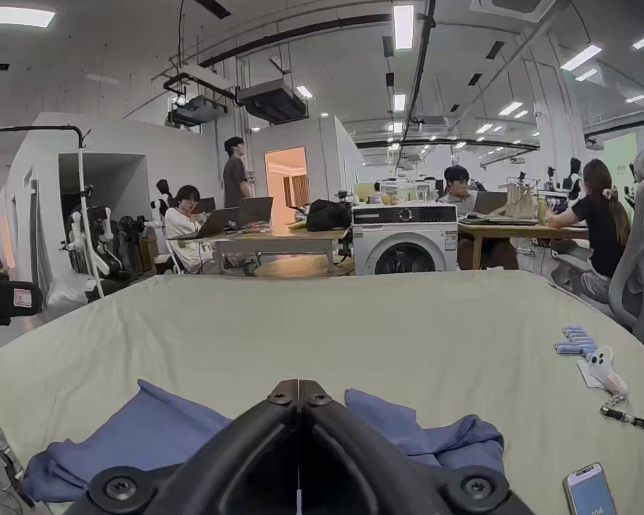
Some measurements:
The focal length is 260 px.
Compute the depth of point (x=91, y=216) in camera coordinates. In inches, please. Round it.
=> Its depth is about 87 in.
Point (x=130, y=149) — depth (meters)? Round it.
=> It's roughly 3.74 m from the lens.
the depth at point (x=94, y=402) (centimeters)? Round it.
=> It's about 30 cm away.
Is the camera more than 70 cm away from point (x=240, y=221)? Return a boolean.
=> True
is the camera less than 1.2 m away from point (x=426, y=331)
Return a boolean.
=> True
